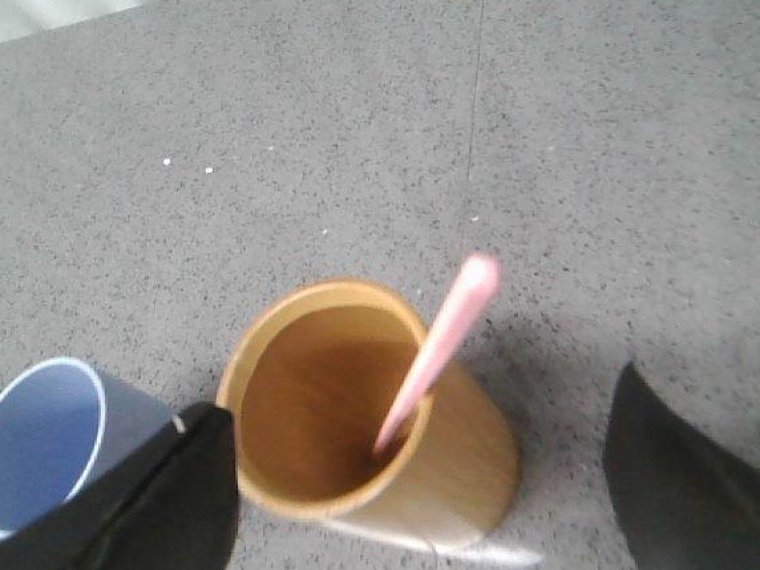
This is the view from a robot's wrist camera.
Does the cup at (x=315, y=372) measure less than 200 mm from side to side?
Yes
